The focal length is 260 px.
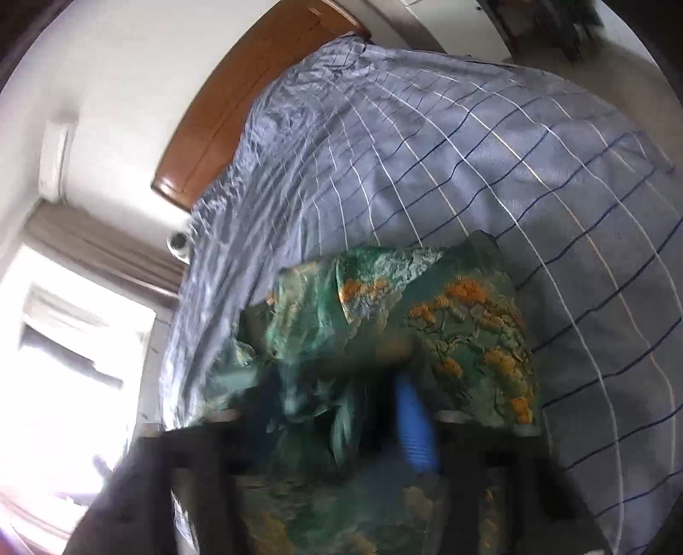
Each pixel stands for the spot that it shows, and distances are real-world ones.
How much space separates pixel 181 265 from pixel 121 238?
2.392 feet

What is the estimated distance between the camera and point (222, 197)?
1.328m

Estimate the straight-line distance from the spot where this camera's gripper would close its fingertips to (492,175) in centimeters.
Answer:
22.5

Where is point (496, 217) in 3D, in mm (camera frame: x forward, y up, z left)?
(191, 68, -140)

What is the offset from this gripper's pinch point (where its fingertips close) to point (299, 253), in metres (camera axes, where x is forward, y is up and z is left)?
(0.299, 0.104, 0.061)

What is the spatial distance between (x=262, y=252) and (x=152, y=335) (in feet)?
6.890

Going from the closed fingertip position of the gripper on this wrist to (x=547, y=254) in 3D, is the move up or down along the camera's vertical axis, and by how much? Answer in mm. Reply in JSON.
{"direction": "up", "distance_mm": 67}

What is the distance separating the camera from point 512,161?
7.29 inches

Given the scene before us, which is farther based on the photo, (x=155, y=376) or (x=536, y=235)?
(x=155, y=376)

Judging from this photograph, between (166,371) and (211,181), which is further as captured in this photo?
(211,181)

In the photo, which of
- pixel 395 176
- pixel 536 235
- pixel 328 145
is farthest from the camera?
pixel 328 145

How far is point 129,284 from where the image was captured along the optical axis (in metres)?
1.884

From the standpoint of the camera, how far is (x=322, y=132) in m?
0.638

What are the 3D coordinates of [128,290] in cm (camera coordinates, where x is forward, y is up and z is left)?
(187.0, 4.5, 192.7)

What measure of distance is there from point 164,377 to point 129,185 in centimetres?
177.3

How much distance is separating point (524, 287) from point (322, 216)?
33.3 cm

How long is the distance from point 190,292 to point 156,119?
4.509ft

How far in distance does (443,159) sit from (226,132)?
5.287ft

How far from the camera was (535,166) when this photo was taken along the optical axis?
0.165m

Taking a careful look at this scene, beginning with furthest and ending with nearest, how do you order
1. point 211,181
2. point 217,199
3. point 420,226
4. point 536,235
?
1. point 211,181
2. point 217,199
3. point 420,226
4. point 536,235

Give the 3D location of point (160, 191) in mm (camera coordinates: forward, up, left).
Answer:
(1603, 813, 1381)

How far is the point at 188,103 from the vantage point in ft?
3.881

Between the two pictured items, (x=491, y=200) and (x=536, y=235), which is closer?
(x=536, y=235)

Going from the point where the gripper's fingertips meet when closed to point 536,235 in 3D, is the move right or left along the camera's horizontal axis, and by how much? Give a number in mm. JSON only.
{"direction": "right", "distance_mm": 157}

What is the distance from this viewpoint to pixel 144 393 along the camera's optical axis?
1.672 meters

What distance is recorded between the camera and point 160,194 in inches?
63.97

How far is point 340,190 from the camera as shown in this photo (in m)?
0.412
